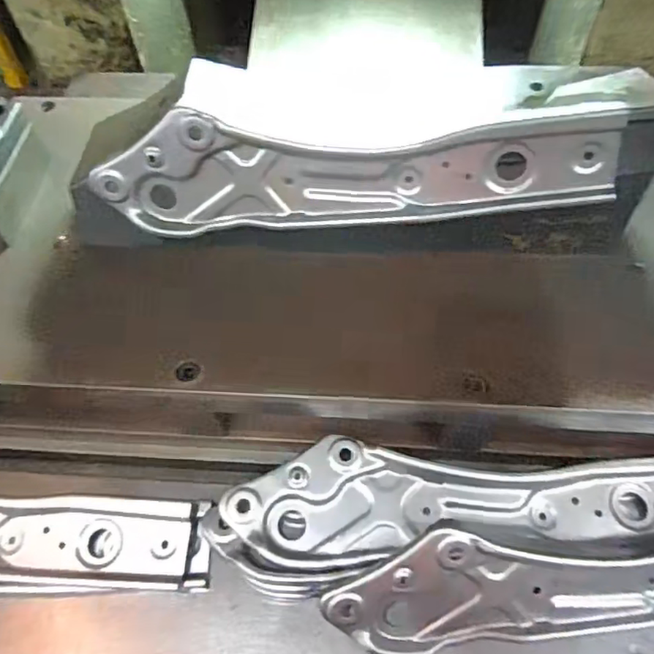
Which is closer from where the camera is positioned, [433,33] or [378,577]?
[378,577]

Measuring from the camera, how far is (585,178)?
477 millimetres

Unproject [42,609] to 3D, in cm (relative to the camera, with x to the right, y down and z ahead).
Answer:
(-37.5, 37.1, 75.9)

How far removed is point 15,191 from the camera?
602mm

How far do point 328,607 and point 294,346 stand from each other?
1.047 ft

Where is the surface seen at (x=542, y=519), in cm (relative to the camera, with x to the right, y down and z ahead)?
(19.1, 17.1, 51.1)

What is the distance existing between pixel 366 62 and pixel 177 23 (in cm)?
36.0

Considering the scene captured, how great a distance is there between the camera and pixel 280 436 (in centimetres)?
64.9

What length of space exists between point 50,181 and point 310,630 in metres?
0.536

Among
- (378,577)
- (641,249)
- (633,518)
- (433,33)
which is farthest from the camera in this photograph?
(433,33)

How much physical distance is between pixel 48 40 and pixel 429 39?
68.2 cm

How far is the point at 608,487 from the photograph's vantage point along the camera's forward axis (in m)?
0.523

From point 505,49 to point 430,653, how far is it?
49.64 inches

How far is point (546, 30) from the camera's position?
3.383ft

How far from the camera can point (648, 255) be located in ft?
1.910

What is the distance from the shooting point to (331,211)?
518 millimetres

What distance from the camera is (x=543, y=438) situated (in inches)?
23.42

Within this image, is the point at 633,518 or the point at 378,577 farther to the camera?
the point at 633,518

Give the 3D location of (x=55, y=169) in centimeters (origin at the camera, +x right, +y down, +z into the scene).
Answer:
(-30.7, -17.8, 65.3)

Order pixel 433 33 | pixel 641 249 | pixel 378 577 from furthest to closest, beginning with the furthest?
pixel 433 33, pixel 641 249, pixel 378 577

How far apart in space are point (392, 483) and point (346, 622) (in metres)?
0.119

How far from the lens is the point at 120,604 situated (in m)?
0.616
